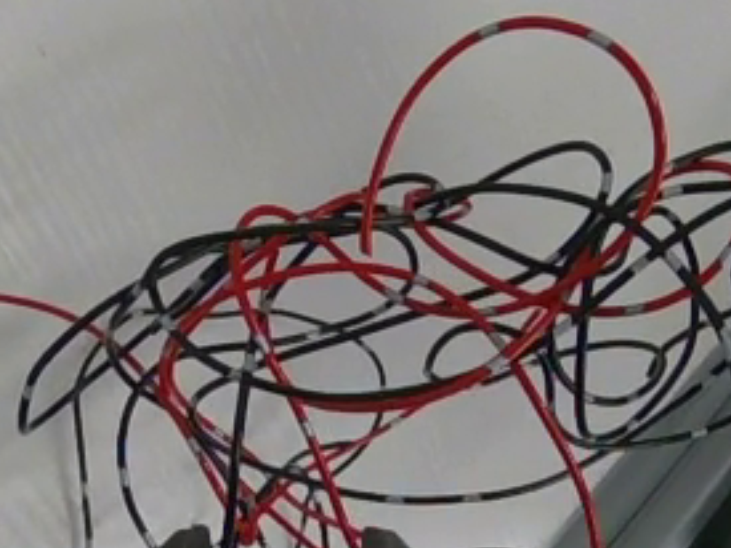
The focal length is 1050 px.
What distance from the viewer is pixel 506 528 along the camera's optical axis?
313 mm

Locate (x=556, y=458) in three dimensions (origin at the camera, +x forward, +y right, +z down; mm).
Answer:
(333, 60, 60)

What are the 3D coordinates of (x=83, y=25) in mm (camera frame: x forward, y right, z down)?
(244, -67, -57)

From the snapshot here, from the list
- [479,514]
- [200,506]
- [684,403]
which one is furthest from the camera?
[684,403]

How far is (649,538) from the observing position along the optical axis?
361mm

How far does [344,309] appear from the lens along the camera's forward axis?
0.283 meters

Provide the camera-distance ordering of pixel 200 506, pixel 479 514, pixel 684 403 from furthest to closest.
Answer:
pixel 684 403, pixel 479 514, pixel 200 506

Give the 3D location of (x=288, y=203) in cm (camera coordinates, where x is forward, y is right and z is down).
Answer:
(27.5, -2.2, -1.8)

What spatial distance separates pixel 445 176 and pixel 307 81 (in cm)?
5.4

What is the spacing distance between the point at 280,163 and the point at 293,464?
7.9cm

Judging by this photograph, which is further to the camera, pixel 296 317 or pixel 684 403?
pixel 684 403

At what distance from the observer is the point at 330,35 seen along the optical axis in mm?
293

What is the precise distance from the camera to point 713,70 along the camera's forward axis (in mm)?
419

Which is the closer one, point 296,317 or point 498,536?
point 296,317

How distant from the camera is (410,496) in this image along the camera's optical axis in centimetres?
28.9

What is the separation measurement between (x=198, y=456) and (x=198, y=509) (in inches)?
0.52

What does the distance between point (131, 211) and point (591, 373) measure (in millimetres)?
174

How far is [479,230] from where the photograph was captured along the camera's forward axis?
321mm

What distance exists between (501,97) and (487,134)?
0.015 metres

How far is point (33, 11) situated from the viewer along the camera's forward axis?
0.237 m

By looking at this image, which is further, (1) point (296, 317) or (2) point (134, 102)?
(1) point (296, 317)

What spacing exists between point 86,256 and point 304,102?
0.079 metres

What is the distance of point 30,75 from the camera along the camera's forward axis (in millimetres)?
233
